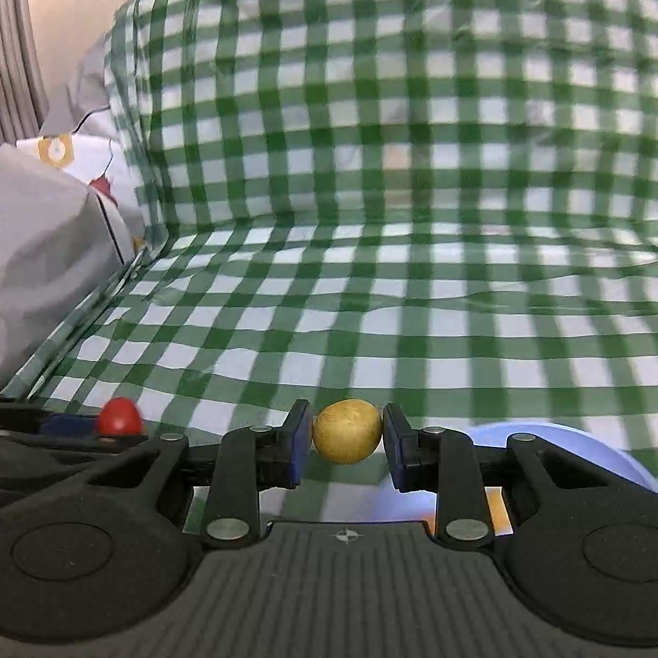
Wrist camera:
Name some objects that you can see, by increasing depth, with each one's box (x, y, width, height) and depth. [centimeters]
red ball: [95, 397, 48, 39], 20.9 cm
gray fabric cover: [41, 37, 68, 99], 47.1 cm

